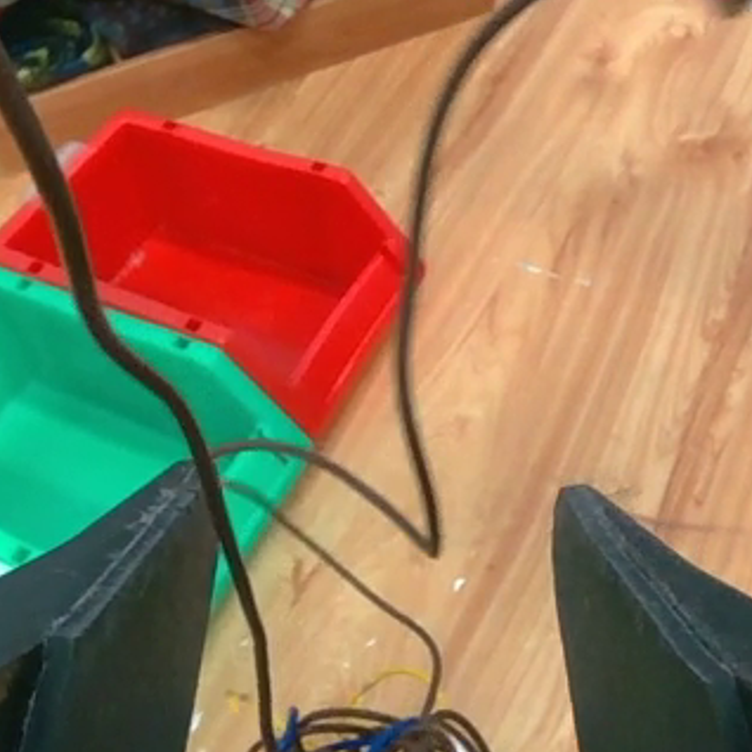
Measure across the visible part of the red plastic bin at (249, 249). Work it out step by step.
Actual span ≈ 18.4 cm
Edges: (88, 149), (382, 337)
Span in pixels = √((382 − 88)² + (337 − 149)²) = 349 px
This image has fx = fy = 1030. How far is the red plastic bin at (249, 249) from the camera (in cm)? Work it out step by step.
Distance from the camera = focal length × actual span ÷ span in pixels = 1030 × 18.4 ÷ 349 = 54.3 cm
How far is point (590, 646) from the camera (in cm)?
12.0
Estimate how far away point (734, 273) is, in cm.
54.9
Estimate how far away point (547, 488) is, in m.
0.48
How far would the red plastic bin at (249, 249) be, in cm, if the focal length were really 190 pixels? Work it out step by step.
Distance from the camera = focal length × actual span ÷ span in pixels = 190 × 18.4 ÷ 349 = 10.0 cm
